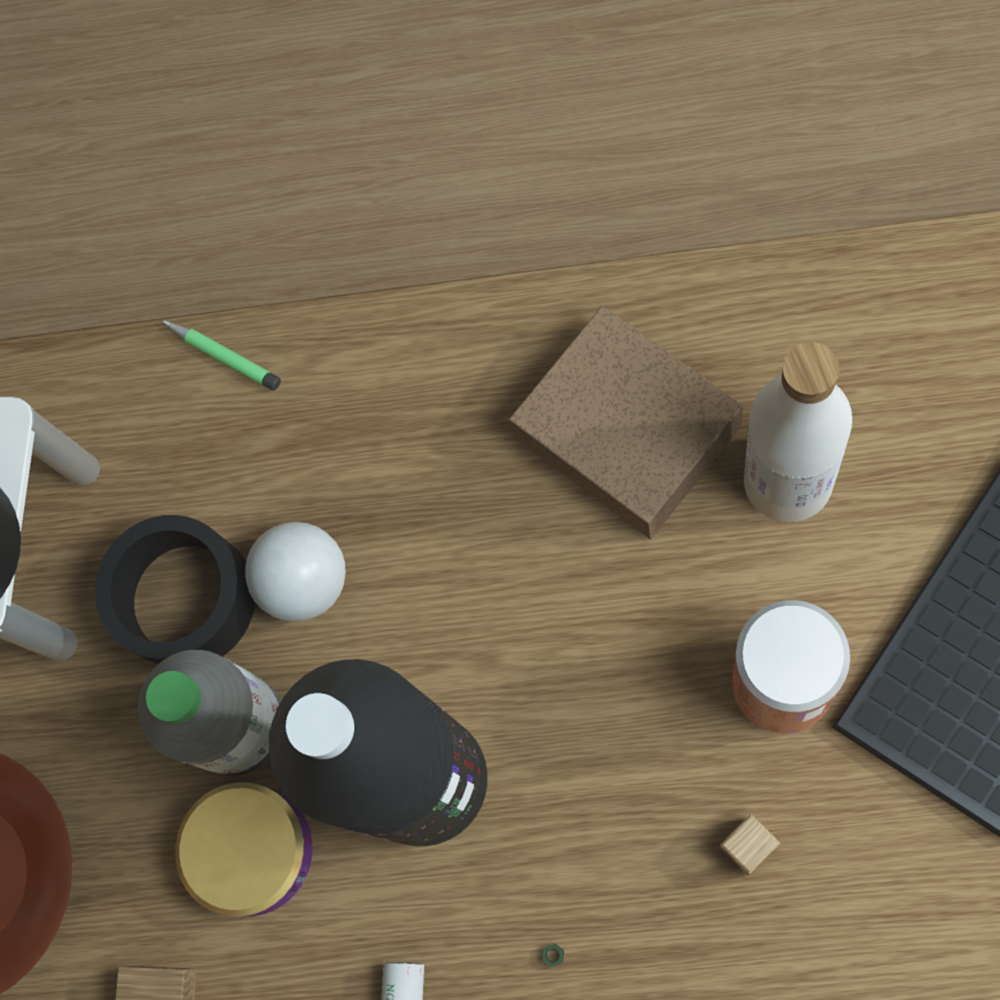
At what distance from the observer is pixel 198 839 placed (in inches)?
41.59

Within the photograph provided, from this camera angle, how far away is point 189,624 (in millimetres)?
1130

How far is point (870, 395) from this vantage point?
111.3 centimetres

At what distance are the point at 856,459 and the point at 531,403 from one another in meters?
0.223

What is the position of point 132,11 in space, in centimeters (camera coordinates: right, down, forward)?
(-52.3, -69.6, 232.5)

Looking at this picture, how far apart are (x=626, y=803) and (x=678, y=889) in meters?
0.063

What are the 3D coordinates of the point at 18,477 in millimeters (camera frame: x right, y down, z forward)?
(-307, -14, 1042)

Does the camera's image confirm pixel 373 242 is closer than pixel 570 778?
No

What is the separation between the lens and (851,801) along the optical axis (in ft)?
3.439

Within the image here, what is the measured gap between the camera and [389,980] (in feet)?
3.382

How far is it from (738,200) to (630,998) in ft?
4.389

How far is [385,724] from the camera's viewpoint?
2.710 feet

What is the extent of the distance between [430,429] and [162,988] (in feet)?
1.348

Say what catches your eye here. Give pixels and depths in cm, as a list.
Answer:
- ball (295, 571): 106.2 cm

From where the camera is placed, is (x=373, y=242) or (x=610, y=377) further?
(x=373, y=242)

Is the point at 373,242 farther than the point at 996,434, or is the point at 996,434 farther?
the point at 373,242

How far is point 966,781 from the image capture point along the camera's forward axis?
1.027 meters

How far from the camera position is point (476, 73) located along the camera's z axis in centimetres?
223.6
